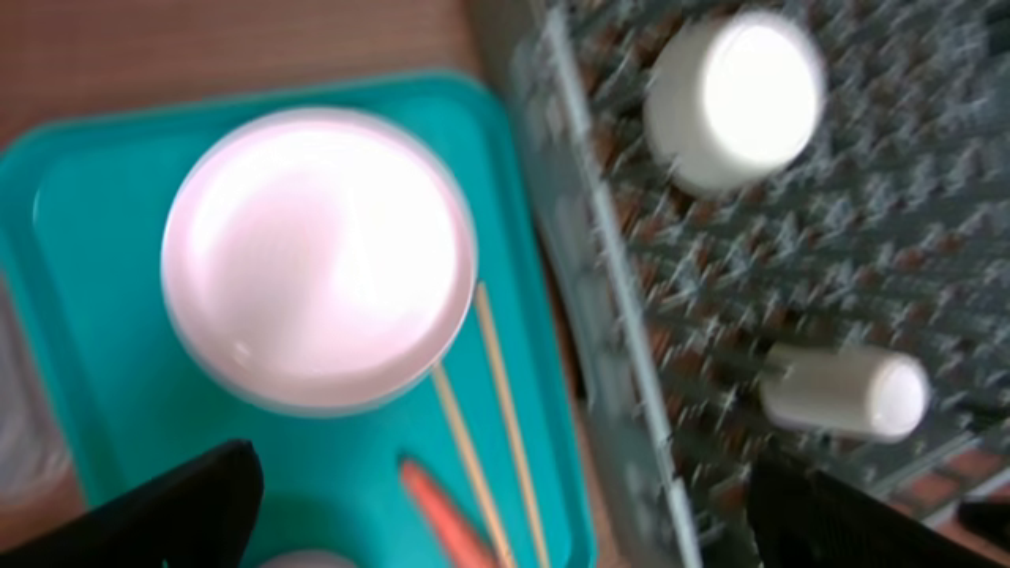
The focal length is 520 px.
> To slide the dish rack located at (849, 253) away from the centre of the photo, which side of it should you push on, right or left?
Left.
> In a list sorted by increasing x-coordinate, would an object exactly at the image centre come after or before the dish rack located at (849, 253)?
Before.
